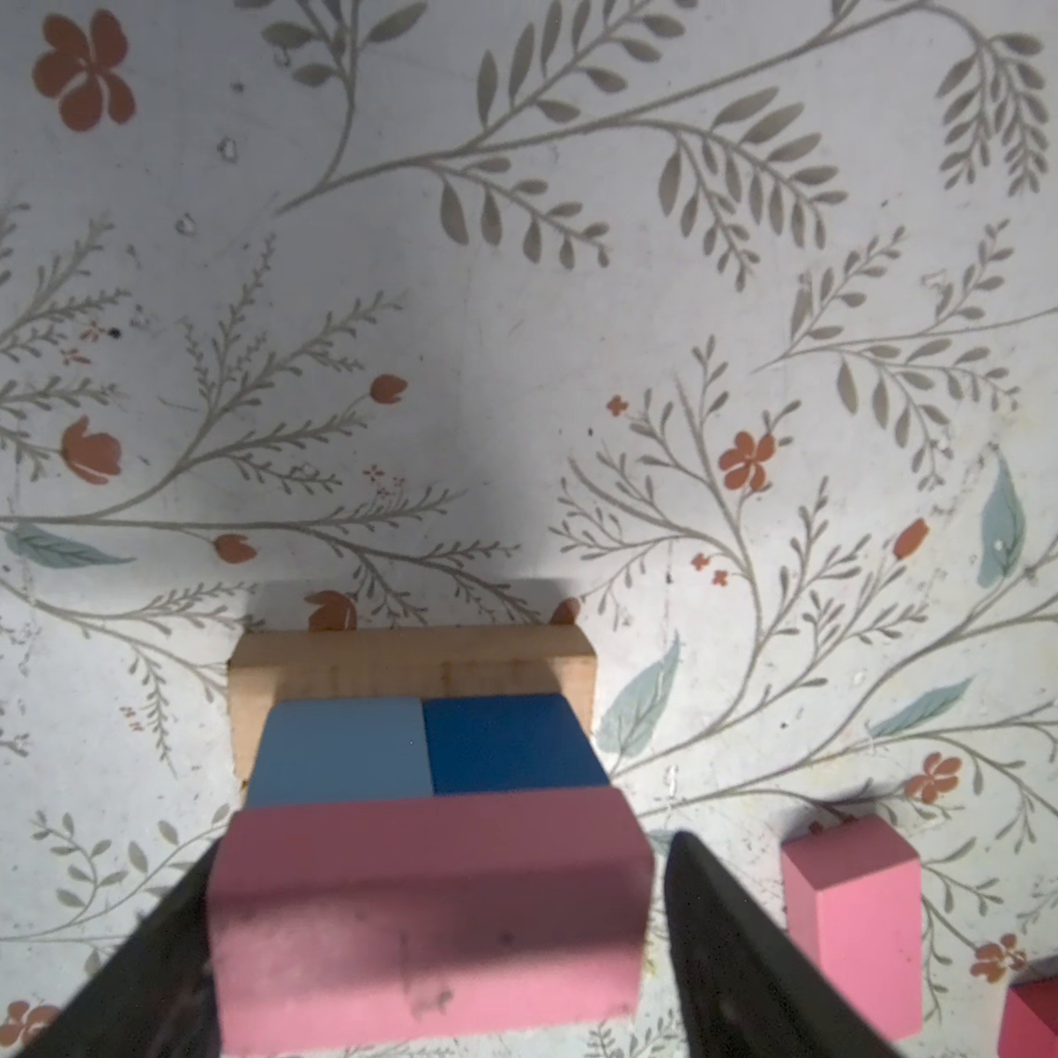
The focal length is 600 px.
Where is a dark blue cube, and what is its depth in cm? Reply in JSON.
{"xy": [509, 741], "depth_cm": 10.9}
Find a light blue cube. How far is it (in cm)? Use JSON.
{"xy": [339, 750], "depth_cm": 10.4}
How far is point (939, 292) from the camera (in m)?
0.13
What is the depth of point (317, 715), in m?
0.11
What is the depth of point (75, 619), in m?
0.12
